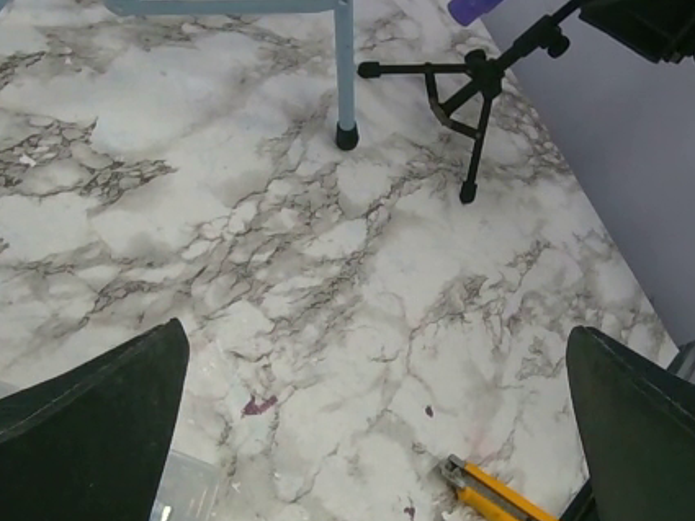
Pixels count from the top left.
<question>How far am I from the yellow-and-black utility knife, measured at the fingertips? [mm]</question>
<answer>393 millimetres</answer>
